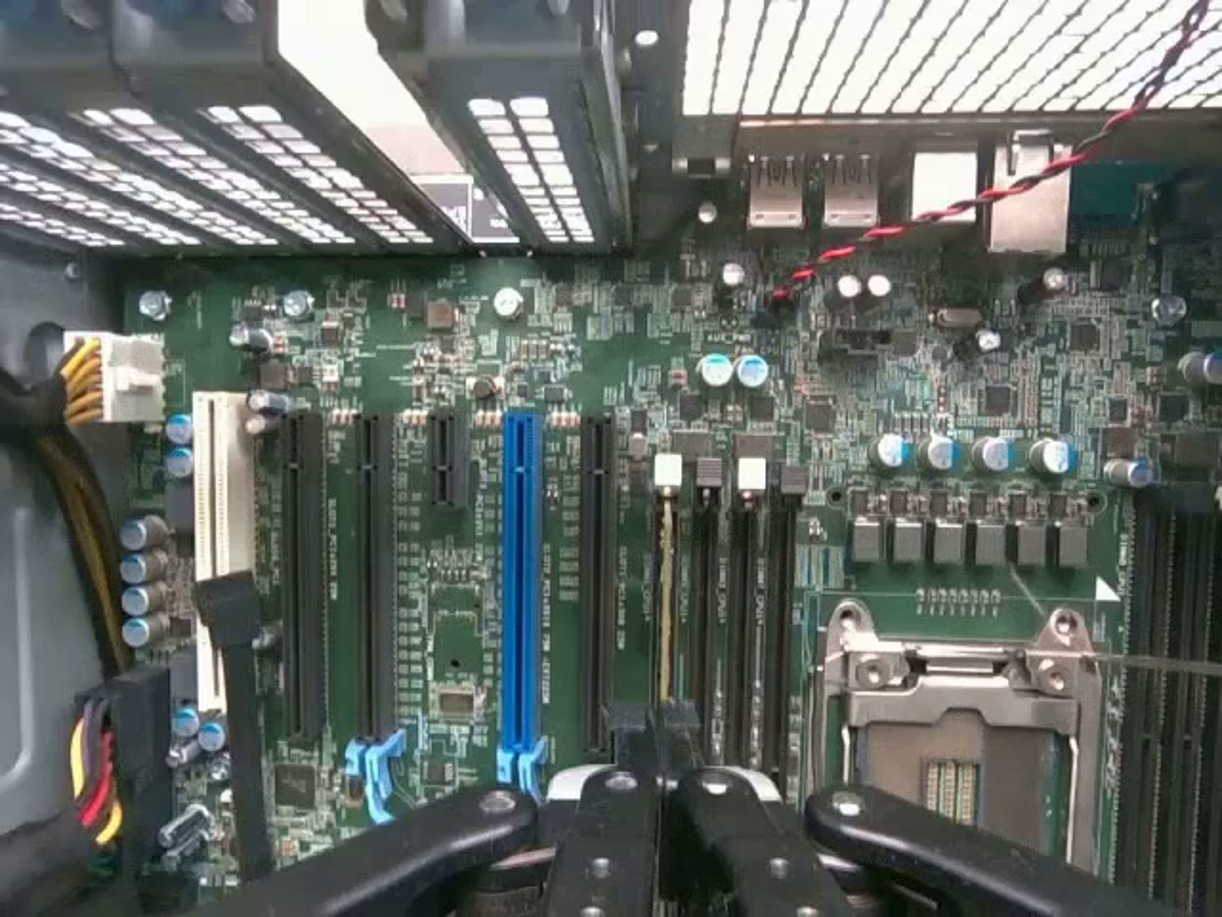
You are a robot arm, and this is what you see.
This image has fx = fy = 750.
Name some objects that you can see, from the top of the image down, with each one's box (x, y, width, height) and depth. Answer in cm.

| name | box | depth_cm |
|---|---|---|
| green computer motherboard | [126, 216, 1092, 659] | 20.7 |
| white power connector | [63, 331, 101, 91] | 19.6 |
| black cable bundle | [0, 342, 132, 336] | 16.4 |
| black power connector | [78, 665, 96, 210] | 20.4 |
| black cable bundle | [0, 810, 97, 107] | 15.8 |

